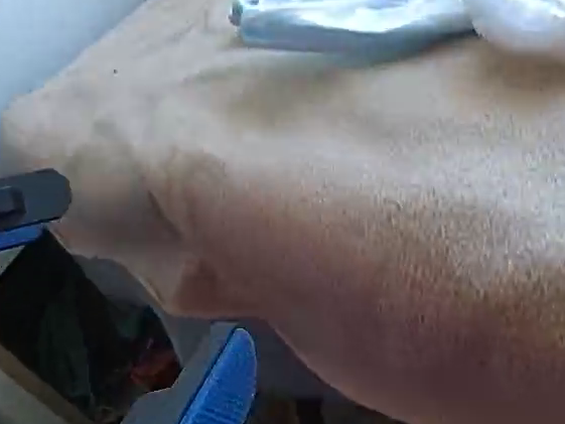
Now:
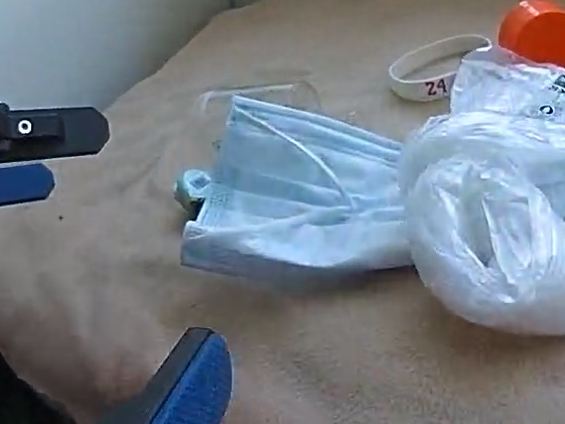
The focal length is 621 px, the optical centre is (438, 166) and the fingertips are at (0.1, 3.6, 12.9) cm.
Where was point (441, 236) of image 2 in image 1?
out of view
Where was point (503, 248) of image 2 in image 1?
out of view
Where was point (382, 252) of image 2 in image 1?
[436, 18]
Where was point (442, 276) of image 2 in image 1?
[493, 9]
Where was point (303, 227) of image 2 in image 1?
[359, 9]
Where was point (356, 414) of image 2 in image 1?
[414, 147]
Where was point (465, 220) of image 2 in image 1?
out of view
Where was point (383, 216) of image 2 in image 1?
out of view
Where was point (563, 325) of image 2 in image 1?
out of view
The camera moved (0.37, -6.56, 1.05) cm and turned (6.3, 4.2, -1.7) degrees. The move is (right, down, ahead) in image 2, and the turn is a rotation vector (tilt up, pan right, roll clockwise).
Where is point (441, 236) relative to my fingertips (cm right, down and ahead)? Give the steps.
Match in image 1: out of view, so can't triangulate
Depth by eye: about 20.9 cm
Right of the camera = (x - centre x) * depth / focal length = (441 - 438) * 20.9 / 621 = 0.1 cm
Down from the camera = (y - centre y) * depth / focal length = (236 - 166) * 20.9 / 621 = 2.4 cm
From the fingertips = (right, down, depth) - fingertips = (0.1, 2.4, 20.9) - (0.1, 3.6, 12.9) = (0.0, -1.2, 8.0) cm
Between the fingers? no
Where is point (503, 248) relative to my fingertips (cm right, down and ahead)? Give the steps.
Match in image 1: out of view, so can't triangulate
Depth by eye: about 19.8 cm
Right of the camera = (x - centre x) * depth / focal length = (503 - 438) * 19.8 / 621 = 2.1 cm
Down from the camera = (y - centre y) * depth / focal length = (248 - 166) * 19.8 / 621 = 2.6 cm
From the fingertips = (right, down, depth) - fingertips = (2.1, 2.6, 19.8) - (0.1, 3.6, 12.9) = (2.0, -1.0, 6.9) cm
Between the fingers? no
